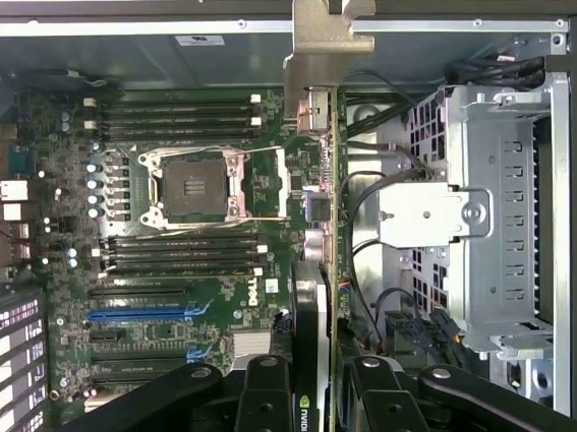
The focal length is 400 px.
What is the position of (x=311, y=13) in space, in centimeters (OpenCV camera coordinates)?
(0.7, -6.4, 12.6)

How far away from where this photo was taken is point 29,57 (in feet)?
0.897

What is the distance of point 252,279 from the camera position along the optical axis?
1.248 feet

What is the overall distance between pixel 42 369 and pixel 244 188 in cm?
24.9

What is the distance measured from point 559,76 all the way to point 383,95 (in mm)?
173

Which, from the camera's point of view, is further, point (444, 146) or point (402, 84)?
point (402, 84)

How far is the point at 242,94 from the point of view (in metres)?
0.369

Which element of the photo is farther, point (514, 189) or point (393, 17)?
point (514, 189)

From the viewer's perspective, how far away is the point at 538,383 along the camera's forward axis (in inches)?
10.80

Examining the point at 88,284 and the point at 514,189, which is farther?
the point at 88,284

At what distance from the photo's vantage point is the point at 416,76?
0.349 meters

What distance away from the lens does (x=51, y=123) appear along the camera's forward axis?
1.213 feet

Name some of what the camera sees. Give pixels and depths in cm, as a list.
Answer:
- gpu (305, 354): 13.4 cm
- motherboard (175, 267): 37.6 cm
- drive cage (501, 217): 30.4 cm

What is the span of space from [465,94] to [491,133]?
0.118 ft

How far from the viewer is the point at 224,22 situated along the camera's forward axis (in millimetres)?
224

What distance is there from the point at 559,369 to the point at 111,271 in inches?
14.07

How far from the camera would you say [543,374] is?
10.55 inches

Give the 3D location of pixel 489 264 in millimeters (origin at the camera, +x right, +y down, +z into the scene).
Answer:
(155, 38, 305)
